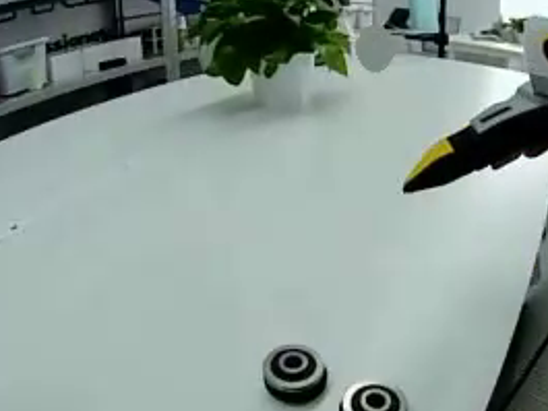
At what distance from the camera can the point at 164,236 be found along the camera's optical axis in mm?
494

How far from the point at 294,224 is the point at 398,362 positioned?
228mm

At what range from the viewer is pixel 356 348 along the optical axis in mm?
314

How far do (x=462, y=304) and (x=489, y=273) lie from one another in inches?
2.38

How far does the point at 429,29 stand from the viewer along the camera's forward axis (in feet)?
6.56

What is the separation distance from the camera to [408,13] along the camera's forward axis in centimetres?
204.4

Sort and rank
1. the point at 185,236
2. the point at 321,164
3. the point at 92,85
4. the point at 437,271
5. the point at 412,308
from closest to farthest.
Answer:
the point at 412,308 → the point at 437,271 → the point at 185,236 → the point at 321,164 → the point at 92,85

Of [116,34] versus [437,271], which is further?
[116,34]

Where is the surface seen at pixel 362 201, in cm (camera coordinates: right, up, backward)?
(10.9, 0.6, -53.3)

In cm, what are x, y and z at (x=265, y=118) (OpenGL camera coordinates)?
(-2.0, 18.1, -90.2)

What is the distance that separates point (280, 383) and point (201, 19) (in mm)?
847

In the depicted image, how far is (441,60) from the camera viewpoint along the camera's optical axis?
5.397 feet

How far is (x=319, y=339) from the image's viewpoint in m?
0.33

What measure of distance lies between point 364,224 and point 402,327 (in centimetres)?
17.1

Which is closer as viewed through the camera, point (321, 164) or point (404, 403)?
point (404, 403)

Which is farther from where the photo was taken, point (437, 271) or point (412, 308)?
point (437, 271)

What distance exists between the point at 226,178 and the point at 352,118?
0.36 m

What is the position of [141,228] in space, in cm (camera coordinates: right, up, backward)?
(-16.0, -2.5, -51.4)

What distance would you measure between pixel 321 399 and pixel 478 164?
193 mm

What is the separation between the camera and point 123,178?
67.1cm

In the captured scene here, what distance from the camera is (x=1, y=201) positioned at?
25.80 inches

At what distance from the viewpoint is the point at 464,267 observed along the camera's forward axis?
0.39 meters

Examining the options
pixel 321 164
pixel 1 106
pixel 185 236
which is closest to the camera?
pixel 185 236
